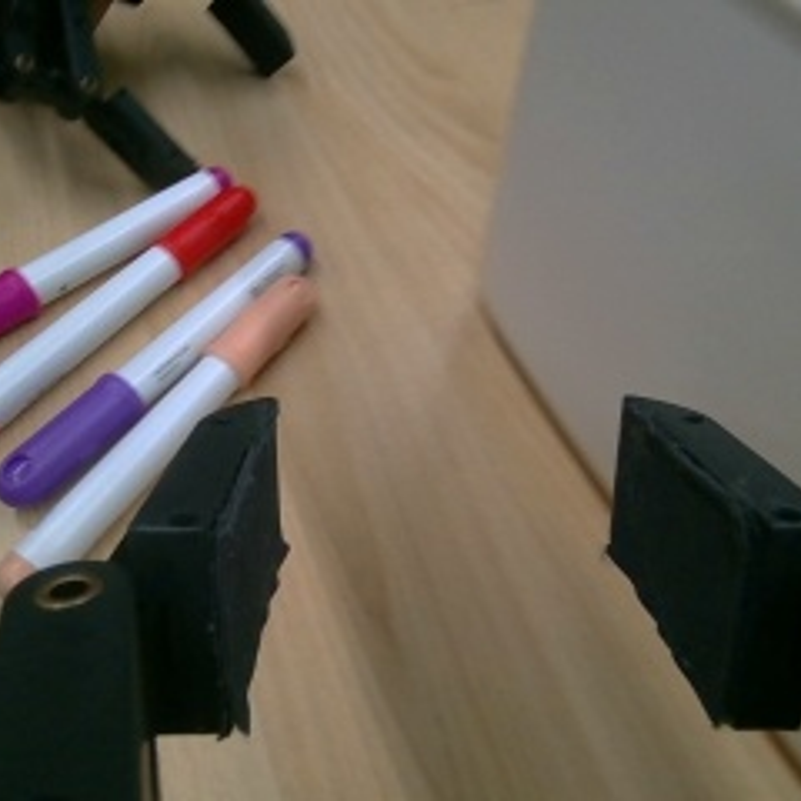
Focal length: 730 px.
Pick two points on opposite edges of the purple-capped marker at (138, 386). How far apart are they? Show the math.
Real size: about 13.1 cm
Opposite edges: (1, 499), (308, 248)
Apparent size = sqrt((308 - 1)^2 + (499 - 248)^2) = 397 px
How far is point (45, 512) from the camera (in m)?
0.209
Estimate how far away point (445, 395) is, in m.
0.247
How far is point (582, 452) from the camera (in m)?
0.224
